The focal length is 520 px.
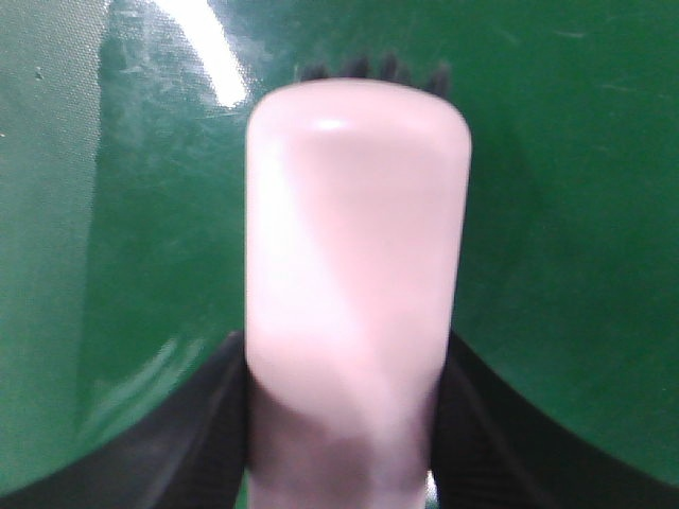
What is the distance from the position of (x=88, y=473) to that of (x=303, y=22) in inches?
6.65

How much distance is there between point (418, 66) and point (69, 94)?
138mm

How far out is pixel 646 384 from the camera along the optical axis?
230 mm

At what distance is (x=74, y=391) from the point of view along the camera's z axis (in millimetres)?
250

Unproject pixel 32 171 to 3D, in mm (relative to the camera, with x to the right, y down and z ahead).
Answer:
(-127, -28, 220)

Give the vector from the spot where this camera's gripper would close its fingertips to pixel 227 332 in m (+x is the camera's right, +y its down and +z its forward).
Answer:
(-0.048, 0.011, 0.108)

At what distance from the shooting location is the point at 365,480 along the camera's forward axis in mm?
78

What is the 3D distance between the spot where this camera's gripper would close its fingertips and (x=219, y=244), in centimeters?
11.8

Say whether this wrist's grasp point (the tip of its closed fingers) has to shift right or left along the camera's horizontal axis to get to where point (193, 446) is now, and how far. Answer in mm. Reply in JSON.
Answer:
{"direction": "left", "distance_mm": 21}

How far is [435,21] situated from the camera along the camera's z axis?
196 mm

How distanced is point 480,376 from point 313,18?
0.499ft

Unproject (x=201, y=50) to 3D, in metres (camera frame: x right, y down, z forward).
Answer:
(-0.052, -0.072, 0.201)

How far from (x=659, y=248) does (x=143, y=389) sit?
232 mm

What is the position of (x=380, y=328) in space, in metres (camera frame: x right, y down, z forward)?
(0.008, 0.017, 0.099)

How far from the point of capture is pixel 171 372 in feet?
0.80

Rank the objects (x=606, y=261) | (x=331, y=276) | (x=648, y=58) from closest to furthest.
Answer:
(x=331, y=276)
(x=648, y=58)
(x=606, y=261)

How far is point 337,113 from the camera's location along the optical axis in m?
0.09

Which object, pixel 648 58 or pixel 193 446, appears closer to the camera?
pixel 193 446

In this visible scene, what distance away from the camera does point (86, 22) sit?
0.665 ft

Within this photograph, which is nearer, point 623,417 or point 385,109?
point 385,109

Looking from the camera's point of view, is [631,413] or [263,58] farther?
[631,413]

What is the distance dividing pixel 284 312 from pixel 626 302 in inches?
6.94

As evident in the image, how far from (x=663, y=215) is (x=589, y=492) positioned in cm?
17.8

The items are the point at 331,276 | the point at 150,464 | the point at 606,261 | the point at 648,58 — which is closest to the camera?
the point at 150,464

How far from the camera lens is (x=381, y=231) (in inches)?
3.74

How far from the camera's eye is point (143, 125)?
0.21 metres

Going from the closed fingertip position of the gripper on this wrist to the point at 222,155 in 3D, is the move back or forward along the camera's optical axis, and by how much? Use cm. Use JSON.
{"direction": "forward", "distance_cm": 9.2}
